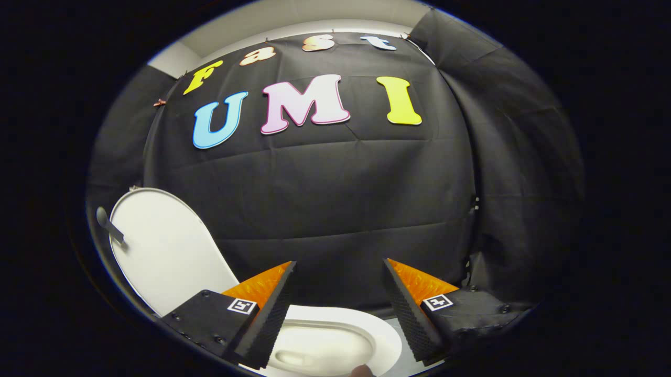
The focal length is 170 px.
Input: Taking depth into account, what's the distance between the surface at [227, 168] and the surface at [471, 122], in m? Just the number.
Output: 1.224
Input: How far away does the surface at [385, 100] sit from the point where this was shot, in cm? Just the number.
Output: 63.9
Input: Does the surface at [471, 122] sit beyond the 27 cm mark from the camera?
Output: yes
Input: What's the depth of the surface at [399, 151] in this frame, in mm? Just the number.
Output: 652
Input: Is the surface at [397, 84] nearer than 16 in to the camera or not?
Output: no
